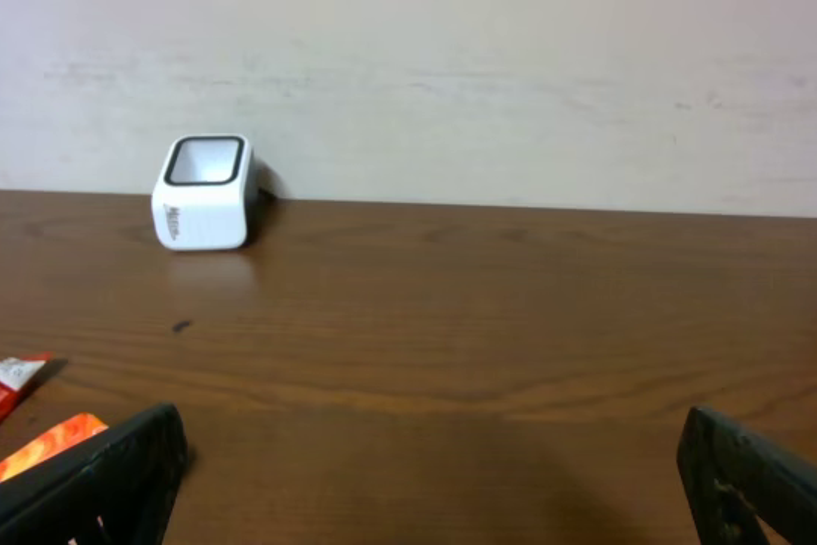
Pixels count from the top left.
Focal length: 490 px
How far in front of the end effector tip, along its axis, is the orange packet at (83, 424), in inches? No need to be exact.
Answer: ~5 inches
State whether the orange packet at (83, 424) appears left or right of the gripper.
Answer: Left
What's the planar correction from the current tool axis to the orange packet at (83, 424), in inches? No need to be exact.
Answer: Left 7 inches and down 5 inches
